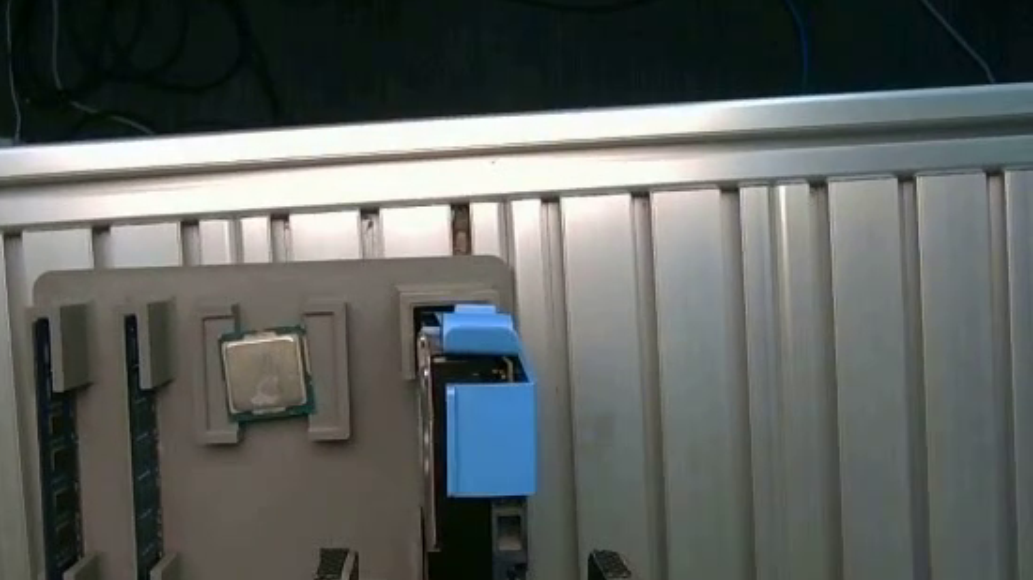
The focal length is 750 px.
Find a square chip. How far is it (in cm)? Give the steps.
Location: (267, 366)
Endpoints: (261, 332), (272, 417)
Apparent size = sqrt((272 - 261)**2 + (417 - 332)**2) = 86 px
Actual size ~ 3.6 cm
Distance = focal length * actual size / apparent size = 750 * 3.6 / 86 = 31.4 cm
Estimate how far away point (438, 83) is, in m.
1.142
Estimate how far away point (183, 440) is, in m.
0.323
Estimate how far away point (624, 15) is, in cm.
114.2
